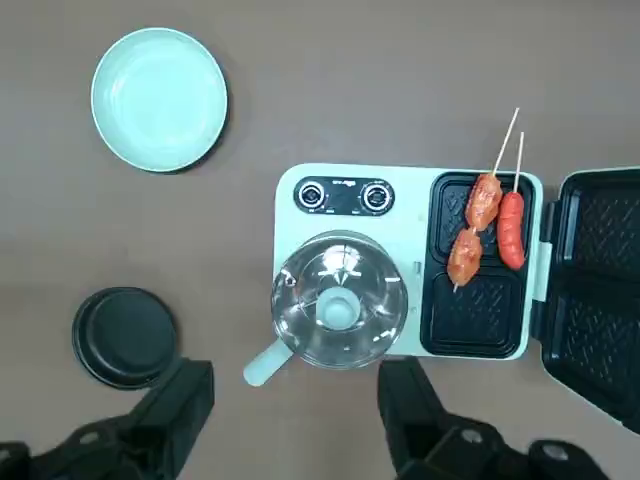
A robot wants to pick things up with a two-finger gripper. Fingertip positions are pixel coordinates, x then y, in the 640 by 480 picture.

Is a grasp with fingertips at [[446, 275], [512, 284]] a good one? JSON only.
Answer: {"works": false, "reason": "off_balance"}

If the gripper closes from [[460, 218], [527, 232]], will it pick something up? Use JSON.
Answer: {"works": true}

